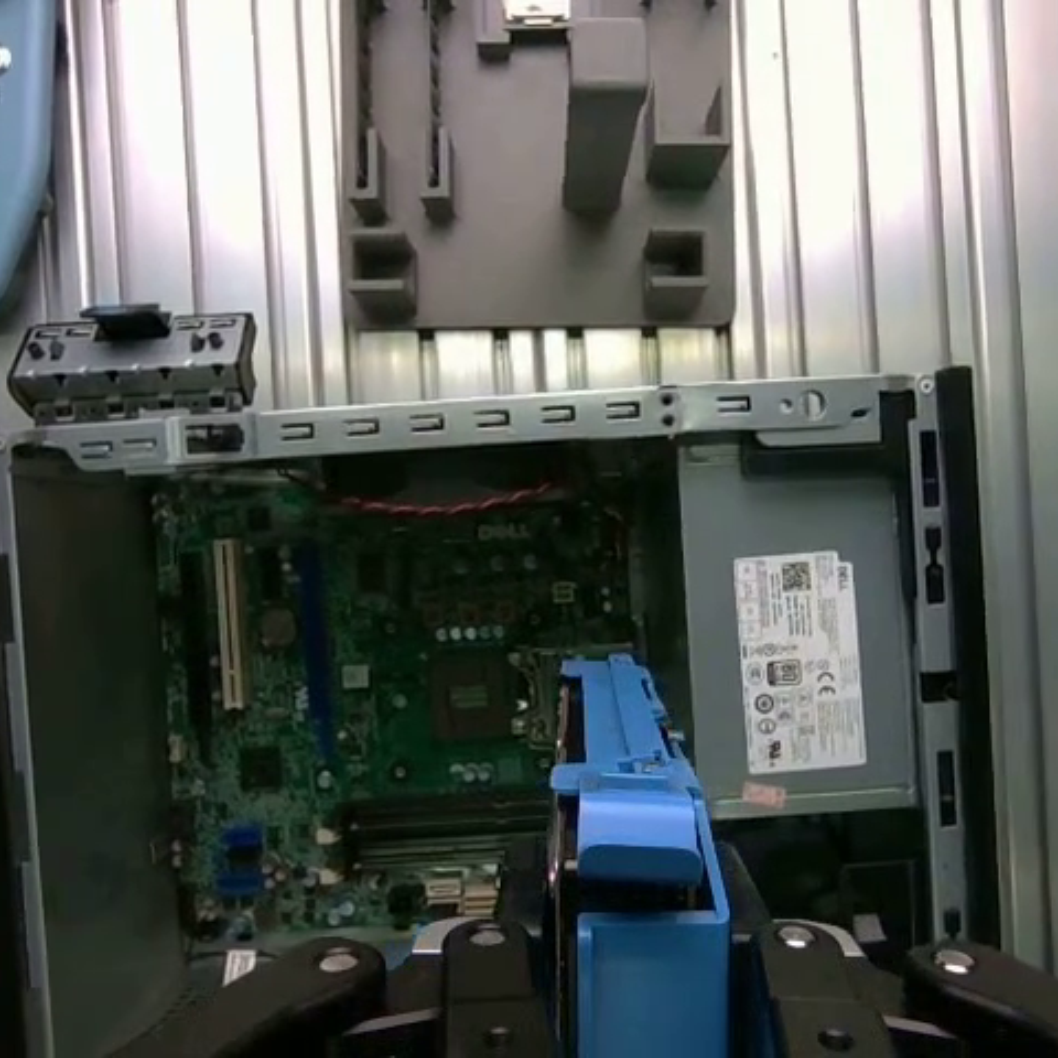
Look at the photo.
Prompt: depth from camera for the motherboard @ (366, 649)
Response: 45.1 centimetres.

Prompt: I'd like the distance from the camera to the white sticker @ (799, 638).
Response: 31.2 centimetres.

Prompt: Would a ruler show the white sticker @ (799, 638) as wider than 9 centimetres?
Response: No.

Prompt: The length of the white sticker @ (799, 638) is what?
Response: 7.7 centimetres.

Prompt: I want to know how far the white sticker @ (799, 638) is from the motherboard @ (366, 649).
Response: 23.4 centimetres.

